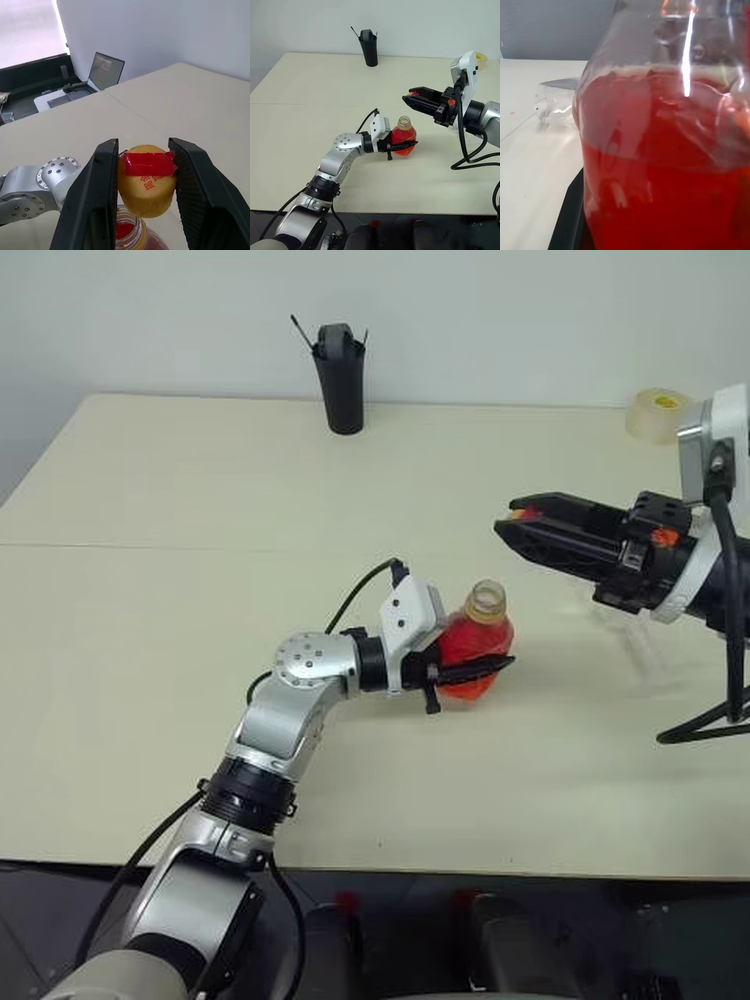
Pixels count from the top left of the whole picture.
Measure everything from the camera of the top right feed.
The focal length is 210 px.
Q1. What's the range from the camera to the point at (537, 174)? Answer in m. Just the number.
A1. 0.224

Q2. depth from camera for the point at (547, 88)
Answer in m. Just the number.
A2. 0.285

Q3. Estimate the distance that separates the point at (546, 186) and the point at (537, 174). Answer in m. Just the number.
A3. 0.022

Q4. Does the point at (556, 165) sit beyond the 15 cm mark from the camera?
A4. yes

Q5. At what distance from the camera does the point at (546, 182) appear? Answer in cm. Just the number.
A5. 21.4

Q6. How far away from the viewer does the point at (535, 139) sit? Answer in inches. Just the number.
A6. 11.0

